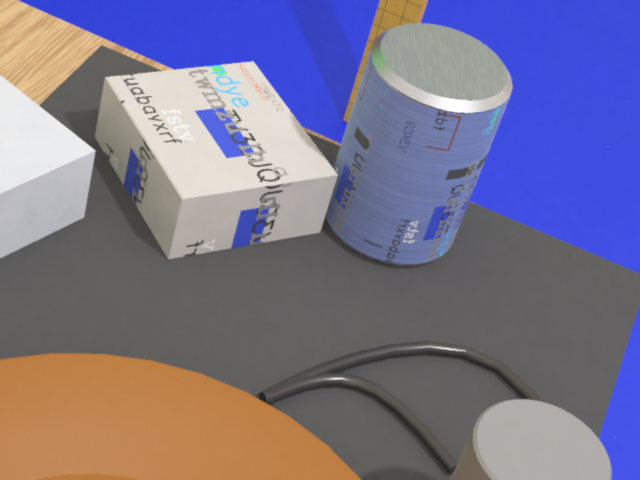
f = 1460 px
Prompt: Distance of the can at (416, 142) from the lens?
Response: Approximately 71.8 cm.

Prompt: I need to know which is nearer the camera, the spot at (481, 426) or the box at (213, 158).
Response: The spot at (481, 426).

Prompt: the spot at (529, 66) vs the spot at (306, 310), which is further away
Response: The spot at (529, 66).

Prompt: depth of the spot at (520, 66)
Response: Approximately 244.7 cm.

